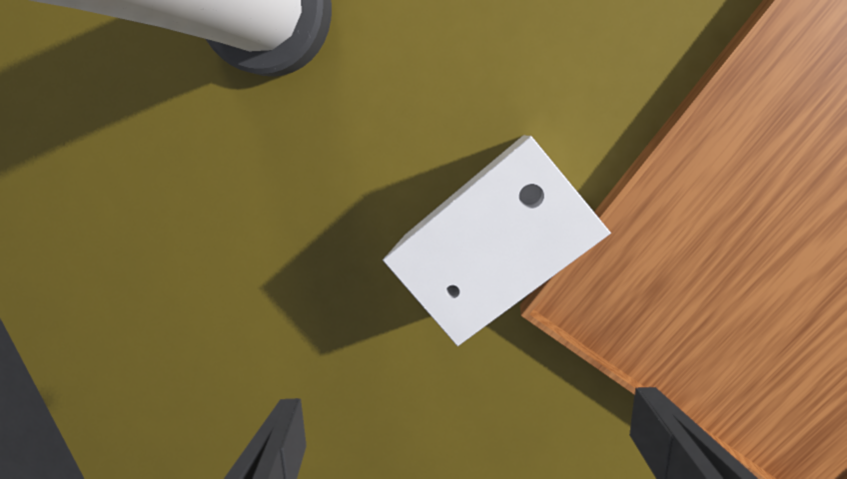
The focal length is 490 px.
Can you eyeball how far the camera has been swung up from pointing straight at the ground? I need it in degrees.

15

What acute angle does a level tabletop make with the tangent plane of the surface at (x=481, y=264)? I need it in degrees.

0

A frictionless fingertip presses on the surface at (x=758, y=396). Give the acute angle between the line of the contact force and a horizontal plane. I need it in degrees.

90

